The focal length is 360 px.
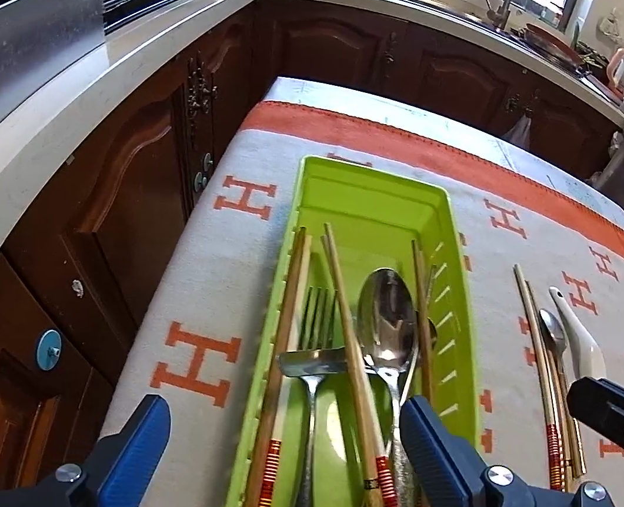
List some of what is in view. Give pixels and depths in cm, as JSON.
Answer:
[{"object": "metal spoon", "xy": [387, 320], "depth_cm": 20.8}, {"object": "green tray", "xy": [370, 200], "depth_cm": 29.2}, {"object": "white ceramic spoon", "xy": [580, 337], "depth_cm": 25.5}, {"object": "fork", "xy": [311, 428], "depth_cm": 18.2}]

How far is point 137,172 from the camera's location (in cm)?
39.2

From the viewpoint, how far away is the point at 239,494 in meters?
0.124

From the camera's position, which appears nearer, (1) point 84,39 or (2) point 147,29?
(1) point 84,39

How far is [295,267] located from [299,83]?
0.351 meters

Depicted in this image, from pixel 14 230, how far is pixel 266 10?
32.14 inches

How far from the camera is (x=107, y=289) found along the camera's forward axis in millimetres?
361

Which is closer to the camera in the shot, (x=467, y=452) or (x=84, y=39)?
(x=467, y=452)

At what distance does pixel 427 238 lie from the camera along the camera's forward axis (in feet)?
0.937

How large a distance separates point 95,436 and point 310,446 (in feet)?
1.041

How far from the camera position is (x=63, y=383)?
27.1 cm

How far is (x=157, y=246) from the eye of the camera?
1.626 ft

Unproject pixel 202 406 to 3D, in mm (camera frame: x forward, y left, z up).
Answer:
(185, 62, -86)

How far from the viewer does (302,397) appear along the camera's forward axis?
19.7cm

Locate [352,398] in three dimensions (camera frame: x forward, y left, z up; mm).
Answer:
(202, -25, -85)

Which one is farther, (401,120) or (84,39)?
(401,120)

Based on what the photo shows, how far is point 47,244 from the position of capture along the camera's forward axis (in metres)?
0.236

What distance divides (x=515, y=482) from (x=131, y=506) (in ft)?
0.312
